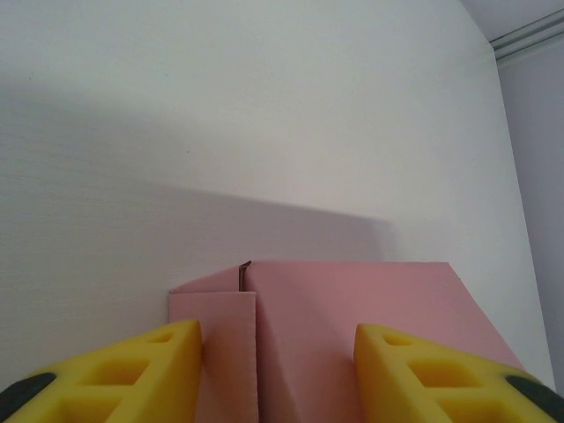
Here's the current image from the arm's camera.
Could you estimate how far the point at x=376, y=164 is from the camera? Roughly is fine. Answer in a sentence. -> It's about 0.24 meters away.
How far does the point at x=320, y=369 sit from the point at x=526, y=226? Roughly is fine. Tell me briefly. -> Just about 0.66 meters.
From where the camera is, is the point at x=141, y=22 the more distant one compared to the point at x=526, y=226? Answer yes or no. -> No
What distance is the point at x=320, y=369 from the camera at? Roughly is fine. Tell me briefly. -> Looks like 0.08 meters.
